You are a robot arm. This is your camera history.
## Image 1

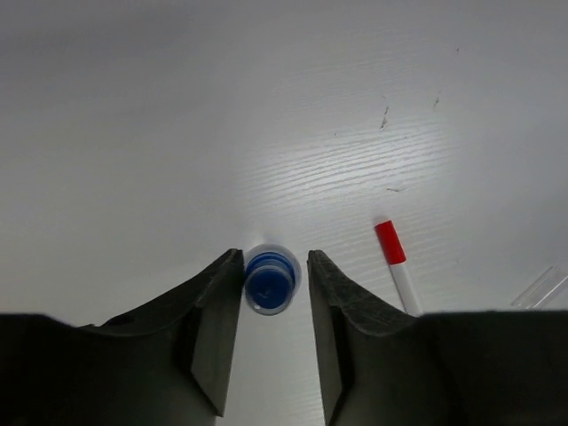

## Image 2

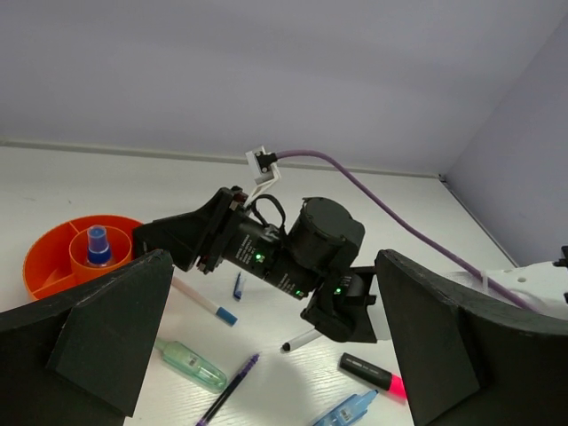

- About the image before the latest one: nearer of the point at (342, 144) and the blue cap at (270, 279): the blue cap at (270, 279)
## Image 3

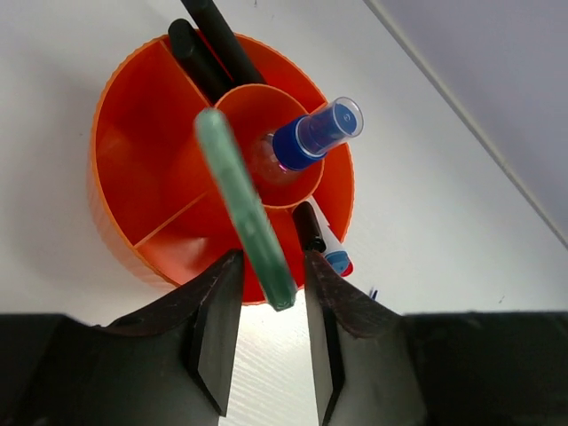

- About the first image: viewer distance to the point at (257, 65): 24.8 centimetres
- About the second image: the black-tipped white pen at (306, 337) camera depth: 50.3 centimetres
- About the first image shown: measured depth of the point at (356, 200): 24.4 centimetres
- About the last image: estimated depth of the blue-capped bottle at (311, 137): 14.7 centimetres
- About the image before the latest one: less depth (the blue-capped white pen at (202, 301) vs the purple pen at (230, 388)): the purple pen
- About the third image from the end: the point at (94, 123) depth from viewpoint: 24.1 centimetres
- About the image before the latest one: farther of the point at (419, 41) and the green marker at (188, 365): the point at (419, 41)
